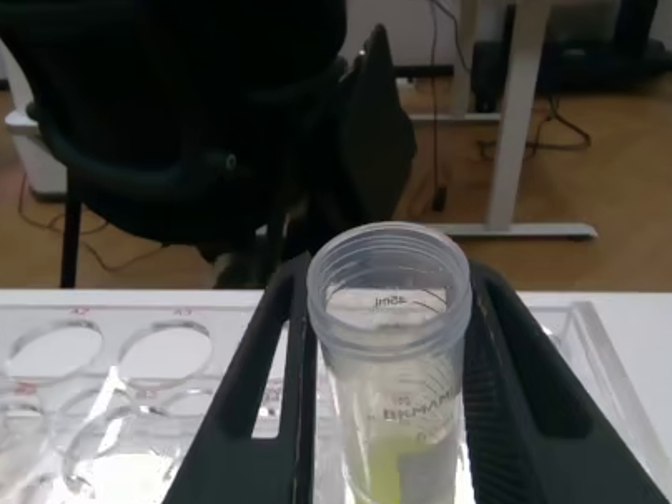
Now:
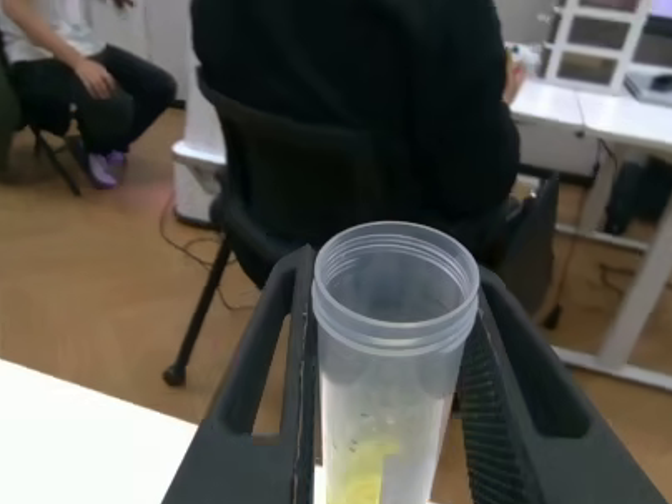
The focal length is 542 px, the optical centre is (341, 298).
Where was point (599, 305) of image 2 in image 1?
[482, 179]
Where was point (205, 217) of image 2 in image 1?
[64, 186]
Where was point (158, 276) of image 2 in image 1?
[27, 259]
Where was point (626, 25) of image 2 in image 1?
out of view
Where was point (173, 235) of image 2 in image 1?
[36, 215]
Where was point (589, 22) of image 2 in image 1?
out of view
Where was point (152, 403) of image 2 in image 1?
hidden
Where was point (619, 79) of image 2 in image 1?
out of view
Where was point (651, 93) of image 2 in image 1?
out of view
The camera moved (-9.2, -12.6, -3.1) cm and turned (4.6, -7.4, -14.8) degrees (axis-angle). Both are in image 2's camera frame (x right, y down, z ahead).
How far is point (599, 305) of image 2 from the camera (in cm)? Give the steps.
Match in image 1: (482, 179)
Lens distortion: small
With the camera's turn undone = (482, 179) rotated by (-4.6, 7.4, 14.8) degrees = (578, 269)
Parallax in y = 269 − 305 = -36 px
Pixels from centre = 269 − 298 = -29 px
Depth = (focal length × move down − pixels from centre × move ahead) / parallax = (542 × (-12.6) − (-29) × (-3.1)) / (-36) = (-6829.2 − 89.9) / (-36) = -6919.1 / (-36) = 192.2 cm
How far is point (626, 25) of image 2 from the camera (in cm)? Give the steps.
Match in image 1: out of view, so can't triangulate
Depth ≈ 147.1 cm
